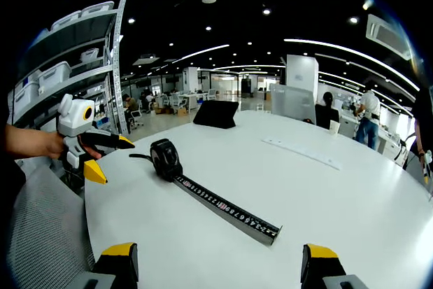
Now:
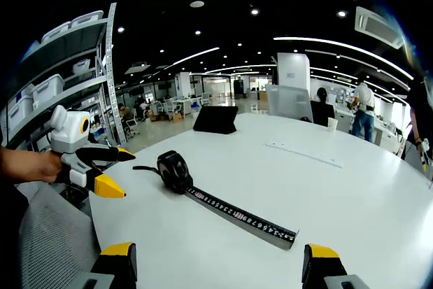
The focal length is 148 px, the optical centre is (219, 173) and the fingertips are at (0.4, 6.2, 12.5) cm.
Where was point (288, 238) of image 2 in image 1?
[270, 233]
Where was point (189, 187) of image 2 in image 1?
[179, 176]
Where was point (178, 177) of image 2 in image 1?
[167, 164]
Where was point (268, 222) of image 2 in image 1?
[251, 214]
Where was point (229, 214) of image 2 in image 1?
[212, 204]
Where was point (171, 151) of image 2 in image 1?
[164, 139]
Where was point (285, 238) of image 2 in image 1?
[266, 233]
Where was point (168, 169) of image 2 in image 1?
[158, 156]
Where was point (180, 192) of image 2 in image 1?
[169, 179]
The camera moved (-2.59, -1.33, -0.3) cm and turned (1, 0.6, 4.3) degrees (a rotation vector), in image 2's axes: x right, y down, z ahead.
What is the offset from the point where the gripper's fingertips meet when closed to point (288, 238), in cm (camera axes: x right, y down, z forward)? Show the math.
In image 1: (270, 233)
Lens distortion: too large to triangulate
Estimated depth: about 19.1 cm
Right of the camera: about 10.4 cm
Down from the camera: about 9.8 cm
Offset = (right, down, depth) - fingertips = (10.4, 9.8, 19.1) - (0.4, 6.2, 12.5) = (10.0, 3.6, 6.6) cm
Between the fingers? no
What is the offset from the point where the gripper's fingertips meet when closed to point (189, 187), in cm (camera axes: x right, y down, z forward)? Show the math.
In image 1: (179, 176)
Lens distortion: too large to triangulate
Estimated depth: about 32.5 cm
Right of the camera: about -6.7 cm
Down from the camera: about 3.2 cm
Offset = (right, down, depth) - fingertips = (-6.7, 3.2, 32.5) - (0.4, 6.2, 12.5) = (-7.1, -3.0, 20.0) cm
Between the fingers? no
